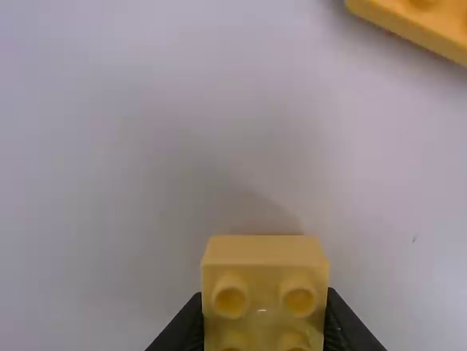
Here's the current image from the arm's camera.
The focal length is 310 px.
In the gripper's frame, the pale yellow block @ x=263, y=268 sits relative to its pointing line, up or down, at 0.022 m up.
